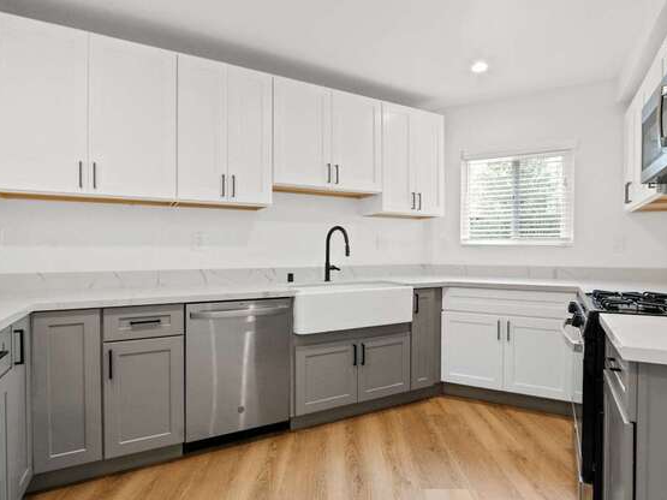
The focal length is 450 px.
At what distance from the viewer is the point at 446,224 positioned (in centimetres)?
429

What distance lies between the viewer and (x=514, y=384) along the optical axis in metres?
3.28

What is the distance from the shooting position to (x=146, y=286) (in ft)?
9.61

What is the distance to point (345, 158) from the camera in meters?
3.45

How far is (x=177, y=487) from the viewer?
2252mm

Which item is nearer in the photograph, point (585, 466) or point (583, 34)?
point (585, 466)

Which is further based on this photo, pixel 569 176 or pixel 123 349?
pixel 569 176

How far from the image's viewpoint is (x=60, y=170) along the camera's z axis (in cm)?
243

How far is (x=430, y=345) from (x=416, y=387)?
34 centimetres

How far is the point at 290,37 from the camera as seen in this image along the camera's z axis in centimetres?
293

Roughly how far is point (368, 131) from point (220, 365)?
2079 mm

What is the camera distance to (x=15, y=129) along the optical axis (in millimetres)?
2318

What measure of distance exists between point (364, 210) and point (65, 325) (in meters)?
2.40

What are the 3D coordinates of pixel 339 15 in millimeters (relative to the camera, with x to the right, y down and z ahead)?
(36, -1371, 2646)

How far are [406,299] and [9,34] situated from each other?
9.12ft

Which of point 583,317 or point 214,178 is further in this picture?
point 214,178

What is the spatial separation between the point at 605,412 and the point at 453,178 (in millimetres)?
2870

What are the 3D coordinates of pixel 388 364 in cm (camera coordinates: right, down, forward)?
(40, 83, 329)

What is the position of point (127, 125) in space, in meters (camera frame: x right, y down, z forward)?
(-1.17, -0.71, 2.61)

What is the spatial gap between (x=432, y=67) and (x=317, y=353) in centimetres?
225

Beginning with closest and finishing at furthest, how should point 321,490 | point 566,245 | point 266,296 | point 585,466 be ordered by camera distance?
point 585,466
point 321,490
point 266,296
point 566,245

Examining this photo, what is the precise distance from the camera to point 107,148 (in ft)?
8.38

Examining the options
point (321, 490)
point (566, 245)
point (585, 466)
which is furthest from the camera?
point (566, 245)
